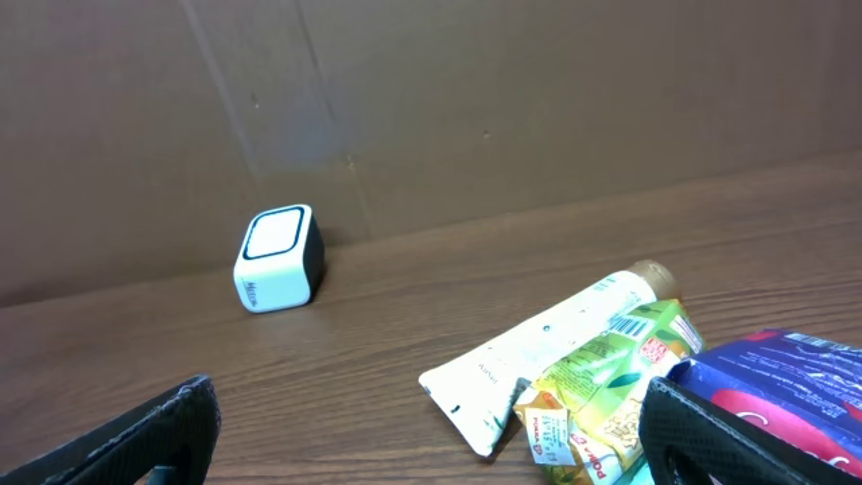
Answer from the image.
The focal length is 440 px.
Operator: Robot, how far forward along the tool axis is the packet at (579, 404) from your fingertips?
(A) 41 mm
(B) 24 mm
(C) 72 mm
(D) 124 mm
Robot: D
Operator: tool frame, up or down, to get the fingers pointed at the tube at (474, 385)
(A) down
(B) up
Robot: A
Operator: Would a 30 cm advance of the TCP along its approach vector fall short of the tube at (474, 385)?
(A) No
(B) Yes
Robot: A
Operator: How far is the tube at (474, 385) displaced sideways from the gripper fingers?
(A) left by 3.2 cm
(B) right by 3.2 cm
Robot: B
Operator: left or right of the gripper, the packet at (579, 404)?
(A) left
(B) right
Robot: B
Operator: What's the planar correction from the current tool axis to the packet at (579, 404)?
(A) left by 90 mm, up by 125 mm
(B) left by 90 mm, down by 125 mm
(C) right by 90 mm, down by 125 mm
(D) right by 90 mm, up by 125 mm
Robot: C
